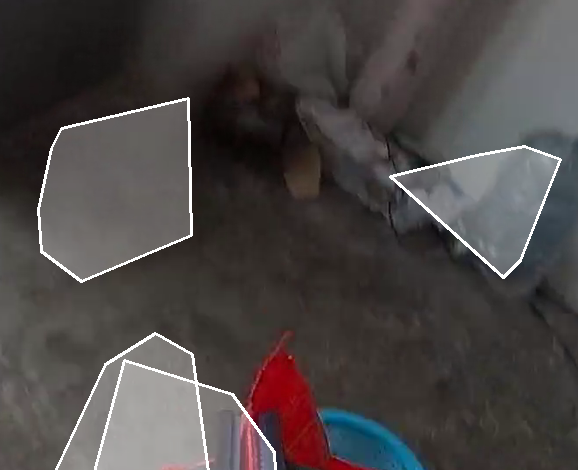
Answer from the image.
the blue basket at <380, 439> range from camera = 23.2 inches
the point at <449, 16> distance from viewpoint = 49.4 inches
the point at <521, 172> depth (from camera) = 47.4 inches
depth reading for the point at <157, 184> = 42.0 inches
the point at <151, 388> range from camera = 29.7 inches
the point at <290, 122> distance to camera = 48.4 inches
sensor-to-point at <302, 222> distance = 45.8 inches
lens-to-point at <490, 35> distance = 52.4 inches
